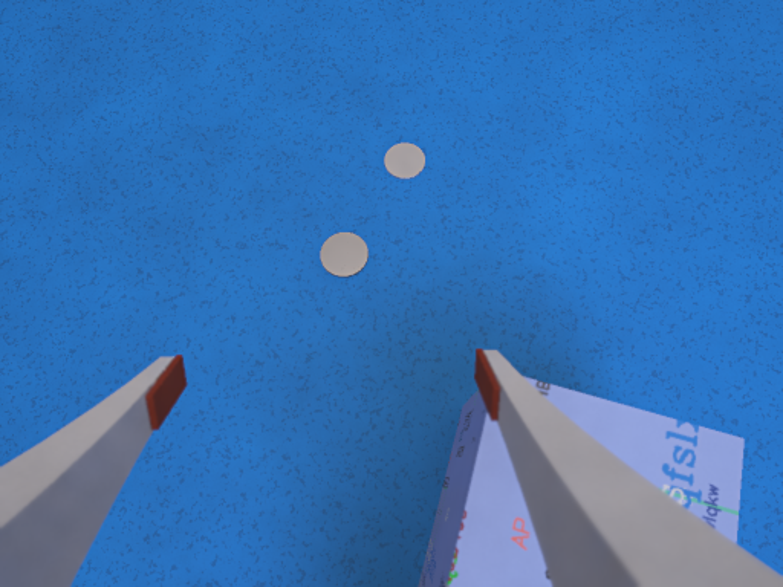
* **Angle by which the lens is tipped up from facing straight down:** 19 degrees
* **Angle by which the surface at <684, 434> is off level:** 0 degrees
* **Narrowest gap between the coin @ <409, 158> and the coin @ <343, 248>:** 1.6 in
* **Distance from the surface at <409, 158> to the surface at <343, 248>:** 2.5 in
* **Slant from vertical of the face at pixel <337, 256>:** 90 degrees
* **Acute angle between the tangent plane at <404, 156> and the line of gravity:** 90 degrees
